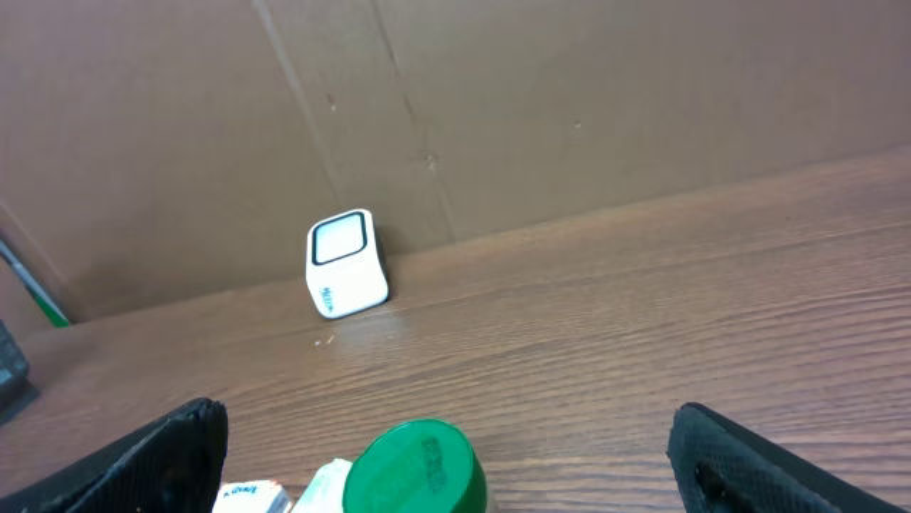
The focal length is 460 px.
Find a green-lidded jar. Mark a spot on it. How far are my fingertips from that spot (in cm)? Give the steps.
Where the fingertips would meet: pixel (450, 424), depth ≈ 9.5 cm
Green-lidded jar: pixel (416, 475), depth ≈ 21.8 cm
Ahead = object depth - fingertip depth = 21.8 - 9.5 = 12.3 cm
Right of the fingertips ≈ -1.6 cm
Down from the fingertips ≈ 7.0 cm
Distance = sqrt(ahead^2 + right^2 + down^2) = sqrt(12.3^2 + (-1.6)^2 + 7.0^2) = 14.2 cm
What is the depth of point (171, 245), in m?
0.77
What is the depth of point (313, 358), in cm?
50.0
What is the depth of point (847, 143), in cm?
52.1
